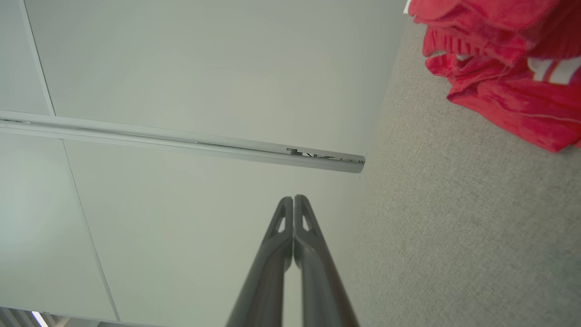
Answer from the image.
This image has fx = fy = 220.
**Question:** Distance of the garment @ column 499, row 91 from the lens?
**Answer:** approximately 0.142 metres

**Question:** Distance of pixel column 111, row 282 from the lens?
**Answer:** approximately 1.003 metres

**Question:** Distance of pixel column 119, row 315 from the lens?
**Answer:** approximately 1.090 metres

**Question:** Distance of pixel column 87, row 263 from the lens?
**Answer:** approximately 0.969 metres

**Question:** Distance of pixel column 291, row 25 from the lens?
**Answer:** approximately 0.594 metres

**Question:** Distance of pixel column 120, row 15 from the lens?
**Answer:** approximately 0.583 metres

